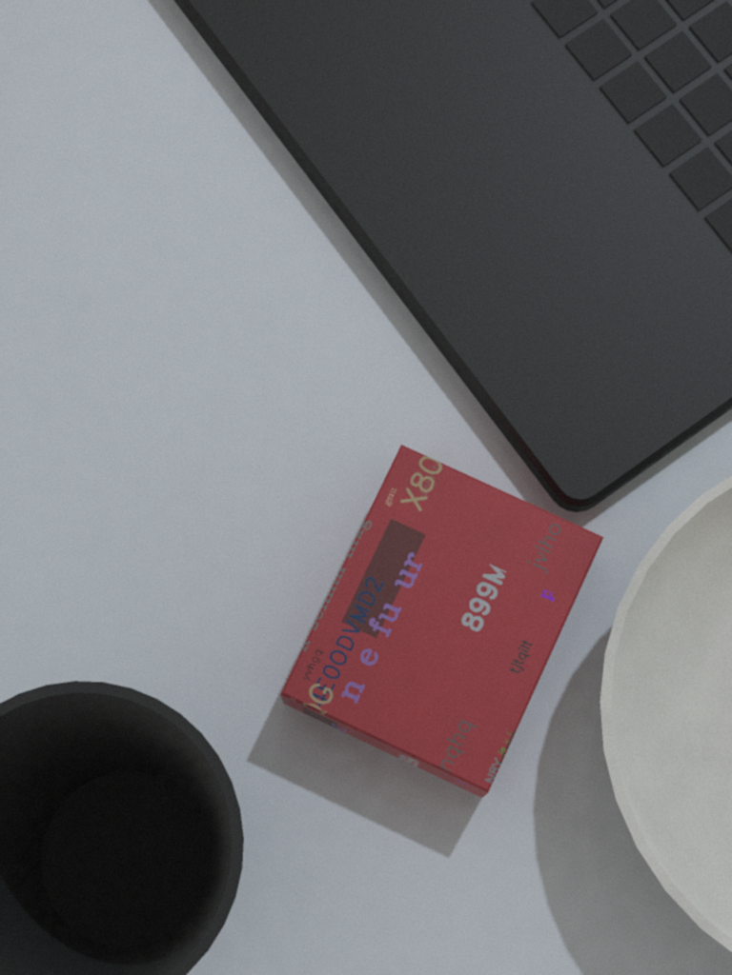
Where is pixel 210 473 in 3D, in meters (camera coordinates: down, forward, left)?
(-0.004, 0.581, 0.050)

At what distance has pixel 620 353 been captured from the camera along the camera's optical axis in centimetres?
57.9

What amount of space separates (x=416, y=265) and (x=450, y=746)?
15.8 centimetres

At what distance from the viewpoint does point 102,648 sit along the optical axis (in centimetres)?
56.8

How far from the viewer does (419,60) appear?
602mm

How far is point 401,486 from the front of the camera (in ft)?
1.815

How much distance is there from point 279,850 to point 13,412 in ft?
0.543

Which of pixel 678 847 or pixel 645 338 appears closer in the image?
pixel 678 847

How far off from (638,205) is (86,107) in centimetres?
18.9

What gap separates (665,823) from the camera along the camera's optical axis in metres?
0.535

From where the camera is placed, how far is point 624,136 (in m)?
0.596

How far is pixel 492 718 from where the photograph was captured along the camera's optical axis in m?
0.537

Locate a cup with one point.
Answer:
[111,834]

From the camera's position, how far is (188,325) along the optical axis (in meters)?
0.593

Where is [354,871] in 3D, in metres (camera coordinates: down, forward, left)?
(0.118, 0.553, 0.004)

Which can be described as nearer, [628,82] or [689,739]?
[689,739]

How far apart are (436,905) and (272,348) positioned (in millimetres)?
187

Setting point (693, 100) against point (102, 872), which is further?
point (693, 100)
